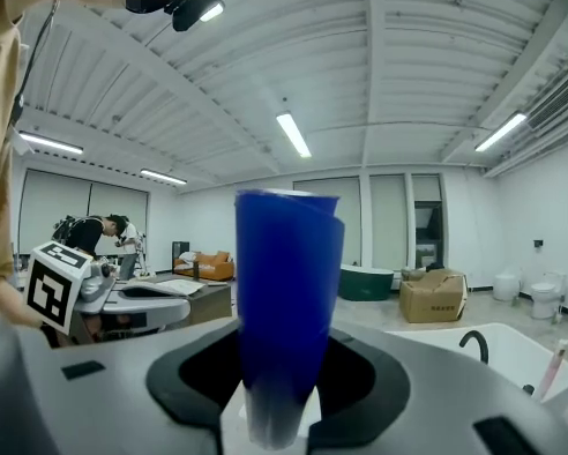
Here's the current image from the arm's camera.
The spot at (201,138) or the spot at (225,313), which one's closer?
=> The spot at (225,313).
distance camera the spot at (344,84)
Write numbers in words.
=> One hundred sixty-three centimetres.
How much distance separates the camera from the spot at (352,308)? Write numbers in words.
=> Two hundred fifty-eight centimetres.
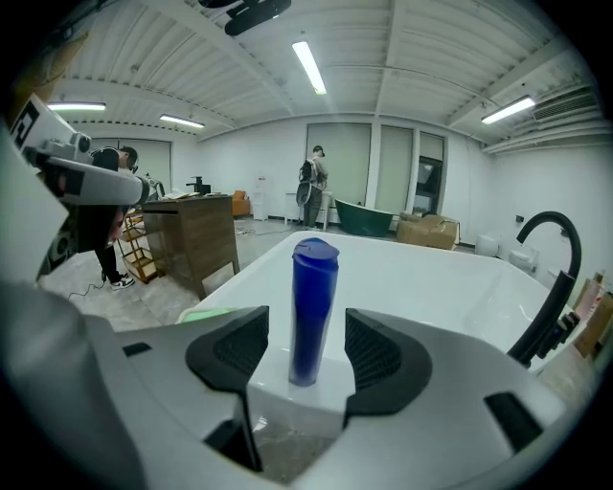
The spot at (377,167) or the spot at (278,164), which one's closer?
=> The spot at (377,167).
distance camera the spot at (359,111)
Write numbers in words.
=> Two hundred forty-two centimetres.
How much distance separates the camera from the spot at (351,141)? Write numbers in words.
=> Two hundred ninety-six centimetres.
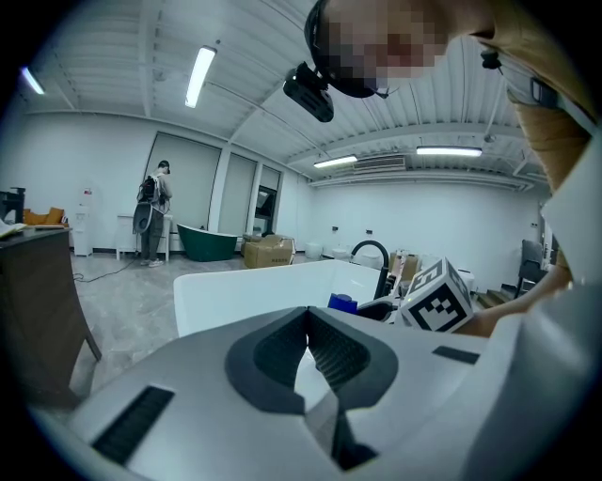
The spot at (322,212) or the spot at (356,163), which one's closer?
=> The spot at (356,163).
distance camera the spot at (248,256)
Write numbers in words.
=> Two hundred fifty-nine centimetres.
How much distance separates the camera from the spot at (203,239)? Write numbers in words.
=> Two hundred twenty-eight centimetres.
